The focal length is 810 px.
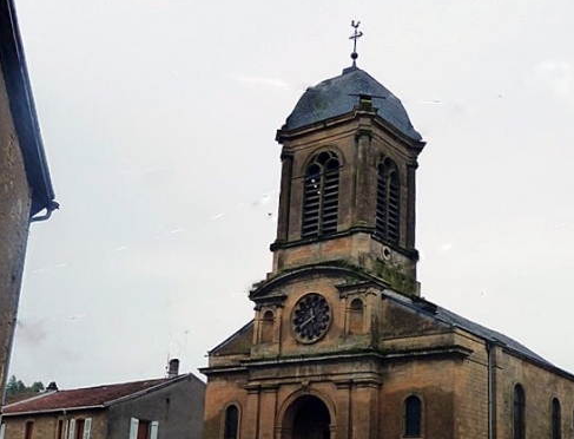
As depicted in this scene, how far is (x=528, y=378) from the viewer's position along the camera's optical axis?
107 feet

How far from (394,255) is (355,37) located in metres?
10.9

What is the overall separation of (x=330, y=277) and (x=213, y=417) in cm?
802

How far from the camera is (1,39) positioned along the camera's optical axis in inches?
583

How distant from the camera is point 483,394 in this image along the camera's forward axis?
29027mm

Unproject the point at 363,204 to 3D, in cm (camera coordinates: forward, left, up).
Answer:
(3283, -306, 58)

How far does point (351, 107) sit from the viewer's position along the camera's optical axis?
34506 millimetres

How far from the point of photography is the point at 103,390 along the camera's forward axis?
45.1 metres

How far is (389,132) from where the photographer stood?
35.2 meters

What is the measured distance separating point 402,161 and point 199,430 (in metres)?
19.1

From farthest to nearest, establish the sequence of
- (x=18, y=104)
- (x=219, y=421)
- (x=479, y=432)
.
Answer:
1. (x=219, y=421)
2. (x=479, y=432)
3. (x=18, y=104)

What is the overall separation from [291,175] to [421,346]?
33.4 ft

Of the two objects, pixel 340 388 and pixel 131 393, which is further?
pixel 131 393

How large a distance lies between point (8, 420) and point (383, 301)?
24.3 meters

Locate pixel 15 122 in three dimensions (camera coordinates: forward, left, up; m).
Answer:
(15.86, 5.35, 1.92)

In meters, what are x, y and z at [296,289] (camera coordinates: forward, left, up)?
(32.63, -0.38, -2.82)

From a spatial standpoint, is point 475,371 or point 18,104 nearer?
point 18,104

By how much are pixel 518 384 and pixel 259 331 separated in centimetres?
1033

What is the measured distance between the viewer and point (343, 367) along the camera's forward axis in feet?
98.9

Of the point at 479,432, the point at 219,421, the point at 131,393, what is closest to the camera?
the point at 479,432

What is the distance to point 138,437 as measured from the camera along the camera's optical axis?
4059 cm

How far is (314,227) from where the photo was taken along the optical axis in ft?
112
